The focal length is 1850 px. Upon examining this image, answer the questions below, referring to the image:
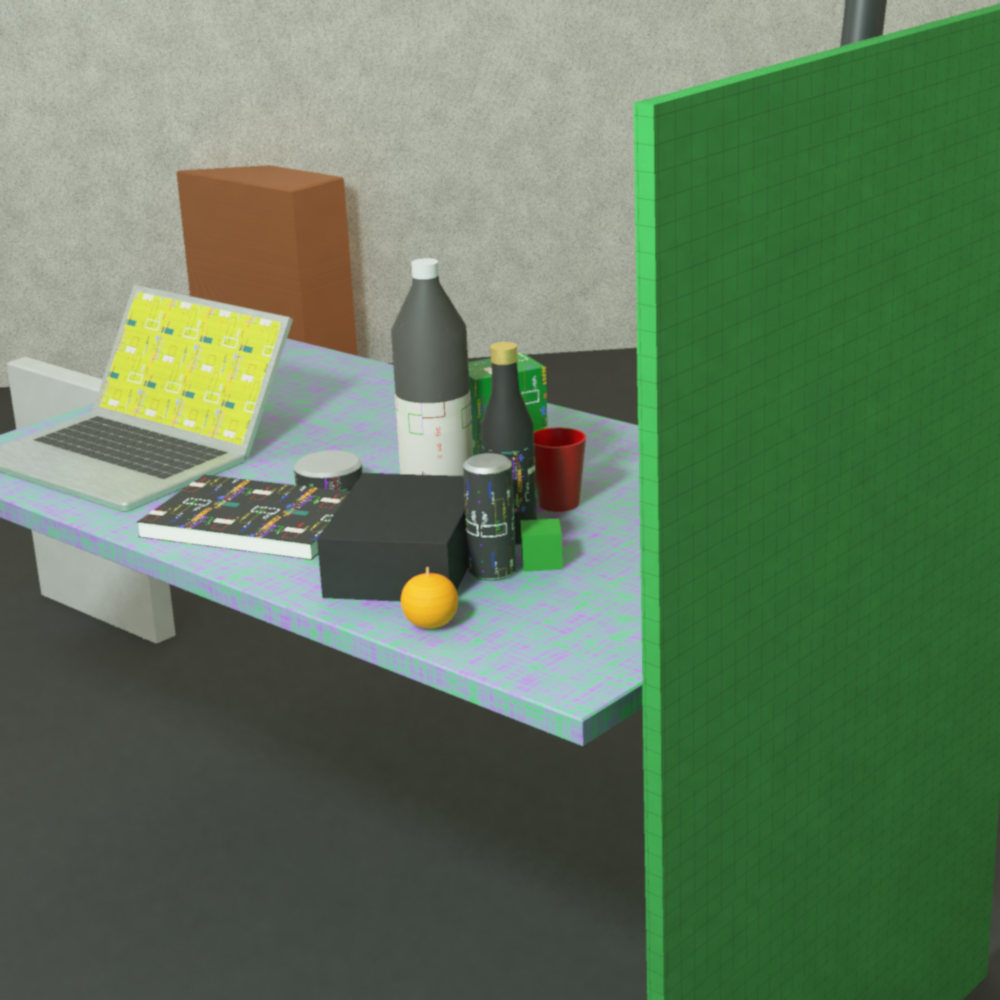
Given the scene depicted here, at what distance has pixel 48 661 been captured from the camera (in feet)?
10.993

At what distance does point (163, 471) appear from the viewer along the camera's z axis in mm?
2374

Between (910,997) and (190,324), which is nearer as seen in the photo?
(910,997)

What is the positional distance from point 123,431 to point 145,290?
0.709 ft

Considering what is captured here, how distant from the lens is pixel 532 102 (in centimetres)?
464.3

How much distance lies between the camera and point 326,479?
228.0 centimetres

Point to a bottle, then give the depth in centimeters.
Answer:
(431, 378), 212.8 centimeters

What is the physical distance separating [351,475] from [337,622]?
359 mm

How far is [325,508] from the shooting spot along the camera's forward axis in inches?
87.19

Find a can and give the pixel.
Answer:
(489, 517)

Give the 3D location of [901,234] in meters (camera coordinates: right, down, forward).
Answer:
(0.390, -0.258, 1.802)

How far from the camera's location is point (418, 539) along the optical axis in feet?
6.517

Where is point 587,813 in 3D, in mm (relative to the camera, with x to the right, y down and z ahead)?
(132, 474, 2802)

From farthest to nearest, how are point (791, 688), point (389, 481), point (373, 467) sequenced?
point (373, 467) > point (389, 481) > point (791, 688)

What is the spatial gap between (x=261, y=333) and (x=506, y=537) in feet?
1.931

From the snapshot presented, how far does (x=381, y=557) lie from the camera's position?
6.544ft

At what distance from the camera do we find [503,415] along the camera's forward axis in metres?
2.086

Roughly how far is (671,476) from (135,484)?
0.957 metres

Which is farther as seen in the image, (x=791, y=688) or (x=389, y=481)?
(x=389, y=481)
